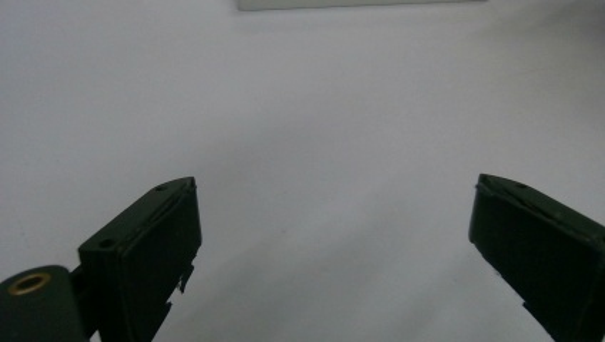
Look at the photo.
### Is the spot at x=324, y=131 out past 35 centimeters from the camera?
no

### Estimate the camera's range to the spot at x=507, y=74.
20.7 centimeters.

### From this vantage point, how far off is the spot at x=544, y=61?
That's 21.7 centimeters.

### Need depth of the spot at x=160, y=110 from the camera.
Around 17.9 centimeters.

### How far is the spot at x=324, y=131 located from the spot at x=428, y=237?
roughly 7.6 centimeters

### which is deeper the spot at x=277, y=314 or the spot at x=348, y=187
It would be the spot at x=348, y=187.

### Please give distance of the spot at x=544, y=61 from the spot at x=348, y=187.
The distance is about 18.3 centimeters.

